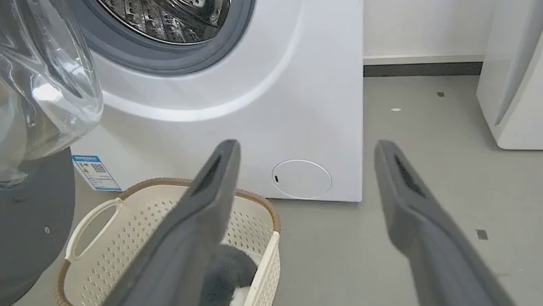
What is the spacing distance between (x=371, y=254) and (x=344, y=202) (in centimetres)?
12.5

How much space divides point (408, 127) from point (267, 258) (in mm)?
555

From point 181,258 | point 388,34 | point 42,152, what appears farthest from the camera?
point 388,34

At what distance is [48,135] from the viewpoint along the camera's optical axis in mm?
315

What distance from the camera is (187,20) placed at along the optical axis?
0.847m

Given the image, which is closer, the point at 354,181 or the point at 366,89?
the point at 354,181

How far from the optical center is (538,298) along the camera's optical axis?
49.3 cm

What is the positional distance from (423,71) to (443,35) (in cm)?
12.0

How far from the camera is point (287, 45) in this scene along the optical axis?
1.537ft

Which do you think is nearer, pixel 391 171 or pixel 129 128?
pixel 391 171

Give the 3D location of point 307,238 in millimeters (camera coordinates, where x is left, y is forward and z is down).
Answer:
(-69, 654, 162)

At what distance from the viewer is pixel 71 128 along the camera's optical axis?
0.323m

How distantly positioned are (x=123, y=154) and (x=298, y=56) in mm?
427

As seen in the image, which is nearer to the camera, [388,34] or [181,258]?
[181,258]

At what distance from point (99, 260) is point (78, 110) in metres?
0.334

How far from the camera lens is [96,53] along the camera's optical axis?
0.554 metres

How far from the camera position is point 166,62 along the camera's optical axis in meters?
0.541

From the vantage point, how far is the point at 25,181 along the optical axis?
0.320 m

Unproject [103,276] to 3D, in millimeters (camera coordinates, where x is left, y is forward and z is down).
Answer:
(267, 570, 196)

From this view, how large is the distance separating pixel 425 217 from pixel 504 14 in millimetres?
743

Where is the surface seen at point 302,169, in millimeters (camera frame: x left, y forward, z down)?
(-57, 616, 29)

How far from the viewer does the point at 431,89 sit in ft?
3.014

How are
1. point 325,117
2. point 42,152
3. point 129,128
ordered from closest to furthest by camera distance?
1. point 42,152
2. point 325,117
3. point 129,128
